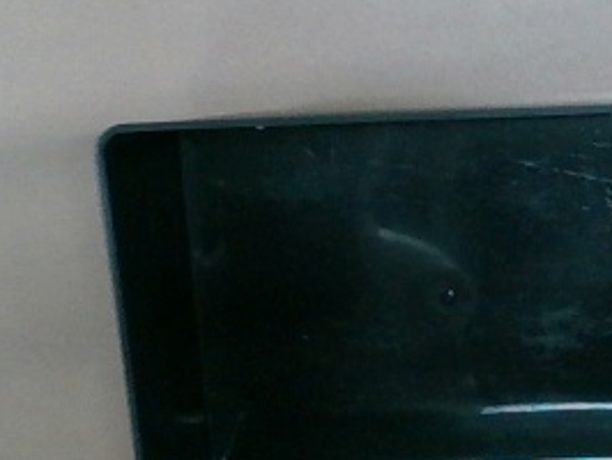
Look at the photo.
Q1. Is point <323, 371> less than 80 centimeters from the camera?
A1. Yes

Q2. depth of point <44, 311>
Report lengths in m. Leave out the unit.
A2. 0.565

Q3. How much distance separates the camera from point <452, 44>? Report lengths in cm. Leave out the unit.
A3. 48.9

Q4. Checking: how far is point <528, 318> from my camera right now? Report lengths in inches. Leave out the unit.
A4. 20.5

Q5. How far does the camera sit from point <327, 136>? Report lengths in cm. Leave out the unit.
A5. 51.0

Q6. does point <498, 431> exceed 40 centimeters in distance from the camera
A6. Yes

